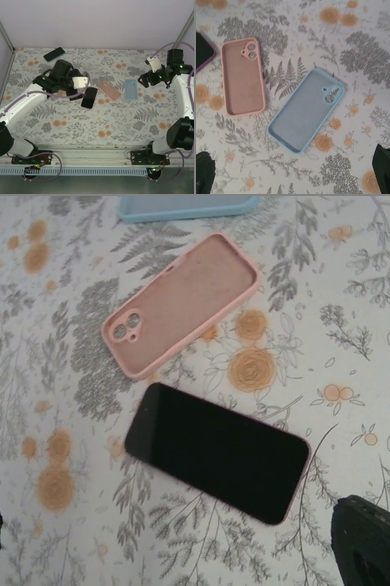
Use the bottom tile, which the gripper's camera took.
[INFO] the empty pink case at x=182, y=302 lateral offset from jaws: Right: 2 cm.
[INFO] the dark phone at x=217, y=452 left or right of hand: Right.
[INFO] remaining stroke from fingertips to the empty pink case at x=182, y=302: 27 cm.
